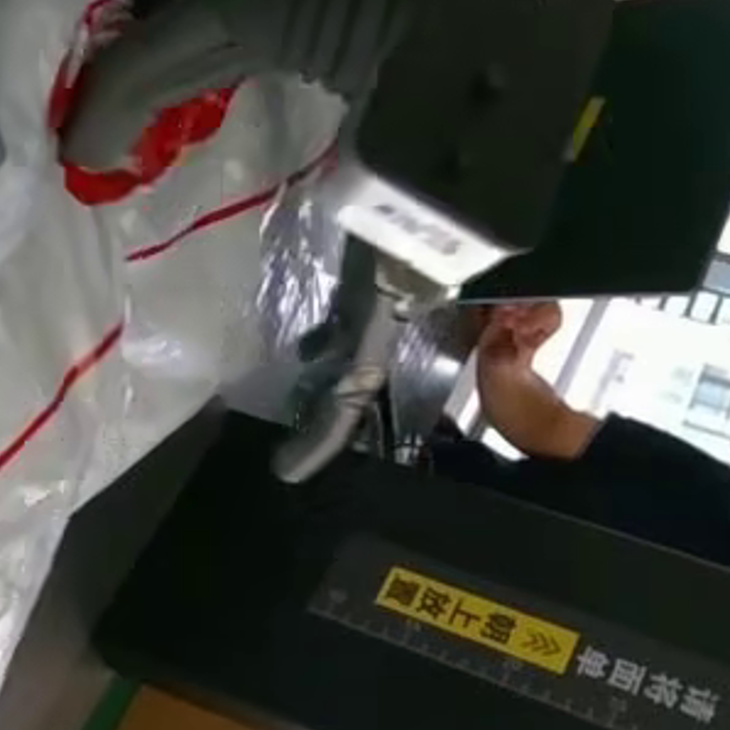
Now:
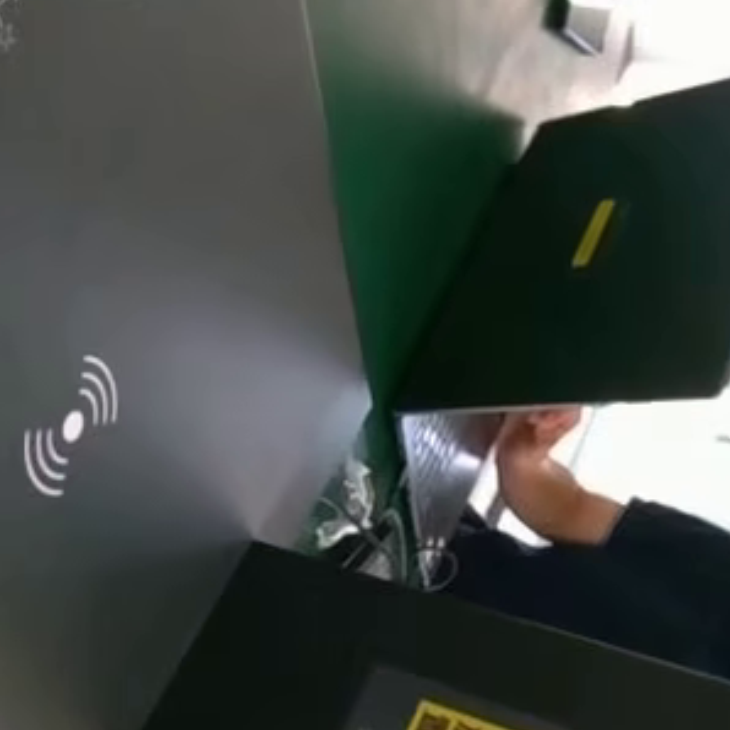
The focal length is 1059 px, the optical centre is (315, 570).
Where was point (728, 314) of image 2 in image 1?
[708, 213]
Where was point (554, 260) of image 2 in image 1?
[547, 154]
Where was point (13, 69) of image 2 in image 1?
out of view
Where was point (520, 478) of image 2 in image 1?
[500, 388]
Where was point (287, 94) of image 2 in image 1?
out of view
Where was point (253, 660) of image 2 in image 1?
[230, 524]
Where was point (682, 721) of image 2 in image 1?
[643, 590]
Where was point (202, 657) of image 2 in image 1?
[180, 521]
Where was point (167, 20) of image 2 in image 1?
out of view
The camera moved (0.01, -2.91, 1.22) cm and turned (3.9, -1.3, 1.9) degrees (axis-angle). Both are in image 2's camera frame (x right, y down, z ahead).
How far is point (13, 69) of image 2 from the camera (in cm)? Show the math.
Match in image 1: out of view, so can't triangulate
Depth ≈ 32.0 cm
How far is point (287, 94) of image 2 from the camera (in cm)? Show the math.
Match in image 1: out of view, so can't triangulate
Depth ≈ 47.0 cm
